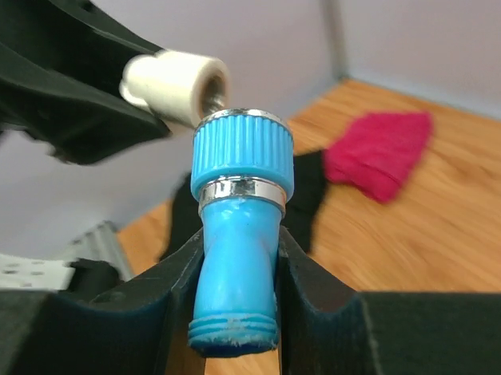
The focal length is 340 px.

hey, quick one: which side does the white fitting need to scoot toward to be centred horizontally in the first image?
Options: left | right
right
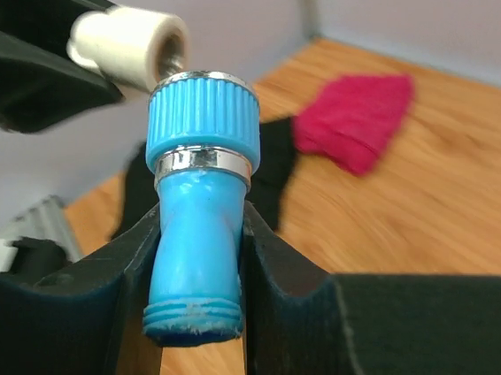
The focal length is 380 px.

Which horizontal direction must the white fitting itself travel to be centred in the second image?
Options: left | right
right
